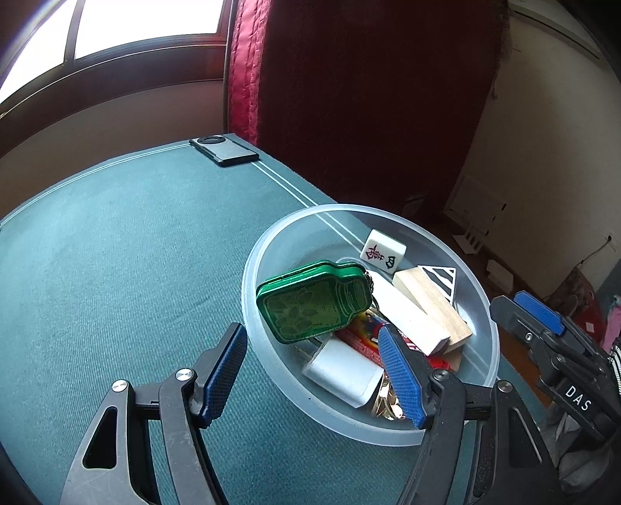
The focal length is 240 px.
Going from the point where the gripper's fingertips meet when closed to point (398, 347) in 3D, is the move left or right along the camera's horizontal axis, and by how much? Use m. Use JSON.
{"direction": "right", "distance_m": 0.038}

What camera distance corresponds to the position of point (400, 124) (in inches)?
26.93

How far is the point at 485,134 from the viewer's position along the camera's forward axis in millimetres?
1241

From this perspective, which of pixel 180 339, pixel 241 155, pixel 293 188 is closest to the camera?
pixel 180 339

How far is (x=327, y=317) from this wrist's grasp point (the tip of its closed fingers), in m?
0.012

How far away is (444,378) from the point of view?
0.235ft

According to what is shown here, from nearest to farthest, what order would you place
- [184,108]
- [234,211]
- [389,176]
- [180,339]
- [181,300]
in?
[180,339] < [181,300] < [234,211] < [184,108] < [389,176]

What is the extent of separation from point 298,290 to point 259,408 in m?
0.080

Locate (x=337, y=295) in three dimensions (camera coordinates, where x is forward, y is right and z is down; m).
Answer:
(0.133, 0.015, 0.017)

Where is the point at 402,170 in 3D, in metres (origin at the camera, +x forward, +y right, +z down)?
(0.879, 0.371, -0.380)

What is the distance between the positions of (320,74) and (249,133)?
20.4 centimetres

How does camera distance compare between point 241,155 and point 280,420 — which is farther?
point 241,155

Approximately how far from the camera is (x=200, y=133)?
1.770 ft

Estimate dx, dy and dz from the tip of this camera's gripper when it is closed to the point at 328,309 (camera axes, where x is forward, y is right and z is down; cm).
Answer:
(0.4, 1.0, -0.9)

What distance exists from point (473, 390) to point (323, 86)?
567 millimetres

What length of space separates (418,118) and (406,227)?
0.760 m

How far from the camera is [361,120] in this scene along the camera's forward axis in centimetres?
56.0

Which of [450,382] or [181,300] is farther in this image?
[181,300]

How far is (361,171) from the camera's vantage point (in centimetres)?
70.5

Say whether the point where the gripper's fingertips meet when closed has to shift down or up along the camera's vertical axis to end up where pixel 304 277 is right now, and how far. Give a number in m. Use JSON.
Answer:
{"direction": "up", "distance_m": 0.027}

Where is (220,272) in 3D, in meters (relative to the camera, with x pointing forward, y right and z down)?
(0.198, -0.078, 0.007)

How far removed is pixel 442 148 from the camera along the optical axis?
103.4 centimetres

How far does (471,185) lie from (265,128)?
1.777 meters

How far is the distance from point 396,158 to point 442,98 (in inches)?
16.89

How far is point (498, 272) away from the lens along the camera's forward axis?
1402mm

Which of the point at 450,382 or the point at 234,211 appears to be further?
the point at 234,211

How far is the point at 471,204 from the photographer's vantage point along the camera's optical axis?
1.579 metres
